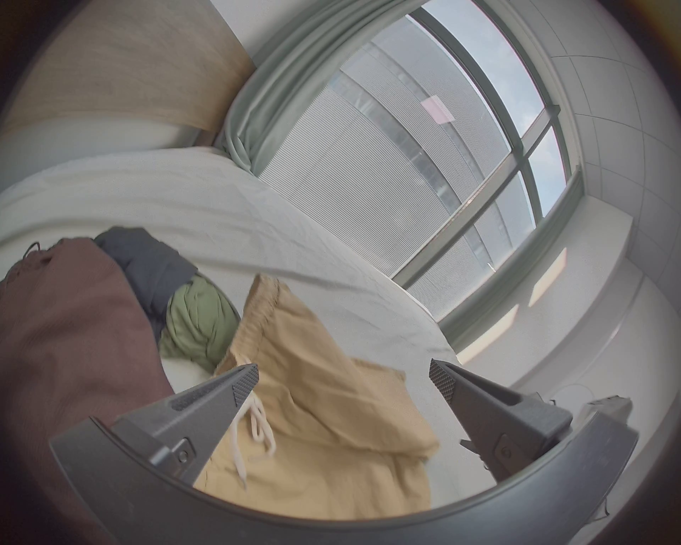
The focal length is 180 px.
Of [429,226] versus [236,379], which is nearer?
[236,379]

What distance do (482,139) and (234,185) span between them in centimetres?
172.3

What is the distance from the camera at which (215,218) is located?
38.3 centimetres

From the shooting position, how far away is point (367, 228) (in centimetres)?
129.6

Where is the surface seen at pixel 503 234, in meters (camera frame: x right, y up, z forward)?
(1.534, 0.360, 1.356)

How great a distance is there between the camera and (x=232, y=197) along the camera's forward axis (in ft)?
1.718

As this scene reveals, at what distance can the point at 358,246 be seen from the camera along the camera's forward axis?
1.358 meters

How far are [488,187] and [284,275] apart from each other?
166.5cm

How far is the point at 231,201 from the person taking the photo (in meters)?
0.498

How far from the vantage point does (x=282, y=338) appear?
7.45 inches

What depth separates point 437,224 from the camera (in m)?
1.352

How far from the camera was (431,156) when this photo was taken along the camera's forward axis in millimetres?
1065

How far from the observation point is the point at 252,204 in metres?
0.595

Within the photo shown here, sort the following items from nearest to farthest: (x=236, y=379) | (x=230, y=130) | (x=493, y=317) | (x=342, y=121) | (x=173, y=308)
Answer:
(x=236, y=379) → (x=173, y=308) → (x=230, y=130) → (x=342, y=121) → (x=493, y=317)

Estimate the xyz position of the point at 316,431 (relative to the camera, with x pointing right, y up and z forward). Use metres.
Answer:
(-0.028, -0.189, 0.176)

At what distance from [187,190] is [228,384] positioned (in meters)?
0.539

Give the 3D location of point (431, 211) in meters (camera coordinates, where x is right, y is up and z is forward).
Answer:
(0.700, 0.474, 1.287)

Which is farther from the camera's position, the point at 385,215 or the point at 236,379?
the point at 385,215

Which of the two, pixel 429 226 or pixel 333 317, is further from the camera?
pixel 429 226

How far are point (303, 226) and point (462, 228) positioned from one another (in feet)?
3.907

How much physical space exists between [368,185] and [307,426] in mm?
1238

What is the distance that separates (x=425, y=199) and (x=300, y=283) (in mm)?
1206

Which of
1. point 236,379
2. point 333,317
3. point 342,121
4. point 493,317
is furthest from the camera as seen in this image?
point 493,317
